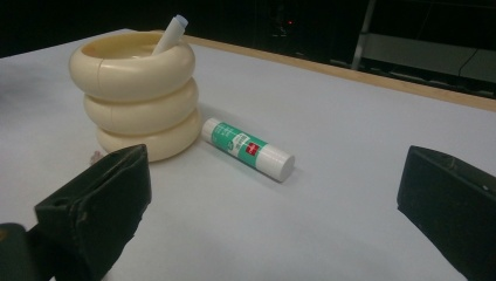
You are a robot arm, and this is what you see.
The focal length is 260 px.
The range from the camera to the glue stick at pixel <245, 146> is 23 cm.
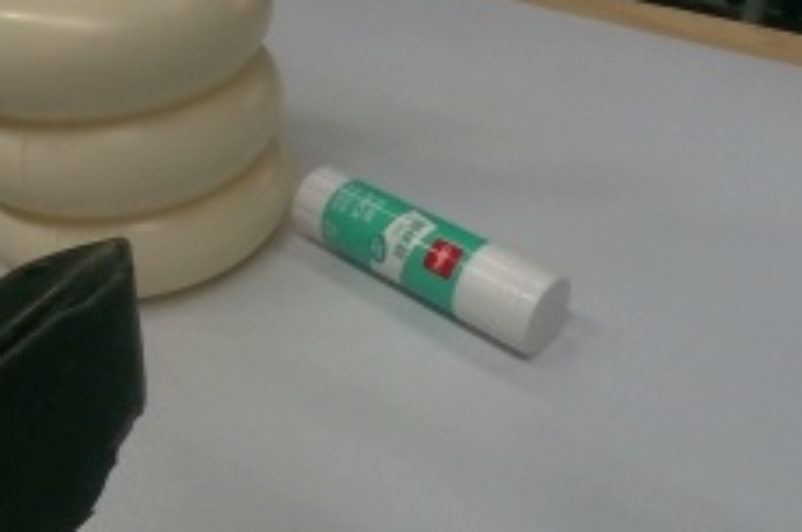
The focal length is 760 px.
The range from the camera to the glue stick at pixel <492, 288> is 22 cm.
